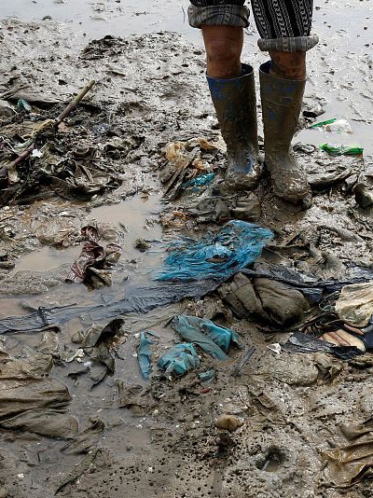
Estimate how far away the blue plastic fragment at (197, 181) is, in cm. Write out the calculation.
Edge pixels: (183, 187), (215, 176)
True span ≈ 22.1 cm
Apparent span = sqrt((215 - 183)^2 + (187 - 176)^2) = 34 px
Focal length ≈ 570 px
Depth = focal length * true span / apparent span = 570 * 22.1 / 34 = 370.5 cm
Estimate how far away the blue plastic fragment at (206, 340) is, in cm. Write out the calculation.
Edge pixels: (175, 316), (230, 348)
True span ≈ 29.2 cm
Apparent span = sqrt((230 - 175)^2 + (348 - 316)^2) = 64 px
Depth = focal length * true span / apparent span = 570 * 29.2 / 64 = 260.1 cm
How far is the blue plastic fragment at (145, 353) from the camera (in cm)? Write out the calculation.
Edge pixels: (145, 331), (144, 379)
True span ≈ 21.8 cm
Apparent span = sqrt((145 - 144)^2 + (379 - 331)^2) = 48 px
Depth = focal length * true span / apparent span = 570 * 21.8 / 48 = 258.9 cm
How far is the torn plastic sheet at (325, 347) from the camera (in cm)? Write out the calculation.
Edge pixels: (287, 339), (361, 354)
True span ≈ 34.2 cm
Apparent span = sqrt((361 - 287)^2 + (354 - 339)^2) = 76 px
Depth = focal length * true span / apparent span = 570 * 34.2 / 76 = 256.5 cm
